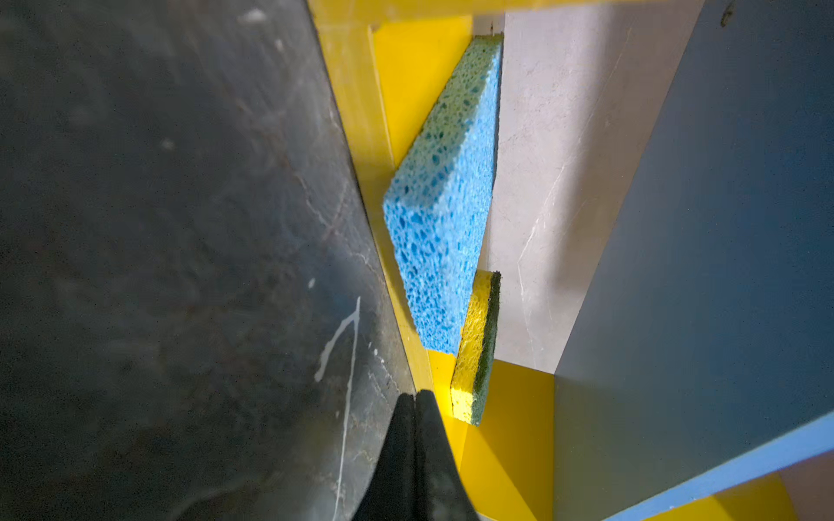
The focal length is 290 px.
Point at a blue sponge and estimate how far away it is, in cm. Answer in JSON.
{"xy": [438, 196], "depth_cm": 6.8}
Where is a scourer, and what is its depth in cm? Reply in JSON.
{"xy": [473, 364], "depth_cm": 22.2}
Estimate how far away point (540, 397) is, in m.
0.454
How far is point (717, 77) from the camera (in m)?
0.148
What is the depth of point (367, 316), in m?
0.100
